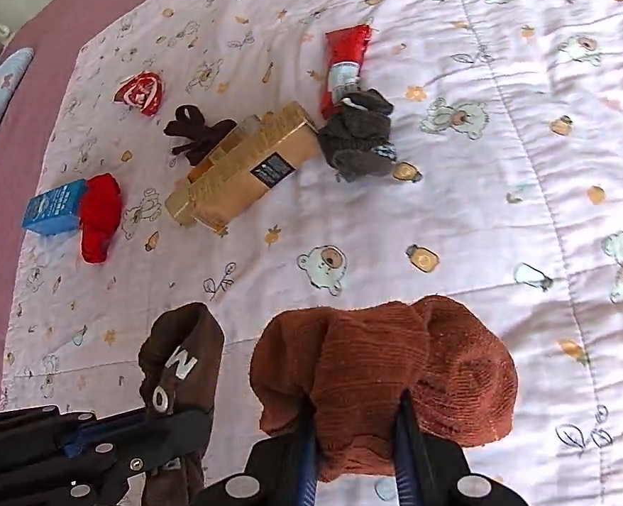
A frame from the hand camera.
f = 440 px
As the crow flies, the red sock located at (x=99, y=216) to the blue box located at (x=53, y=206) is 12 centimetres.
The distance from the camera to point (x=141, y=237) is 44 centimetres.
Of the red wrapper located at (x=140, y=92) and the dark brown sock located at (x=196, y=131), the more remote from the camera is the red wrapper.
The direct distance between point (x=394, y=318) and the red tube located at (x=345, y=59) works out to 32 centimetres.
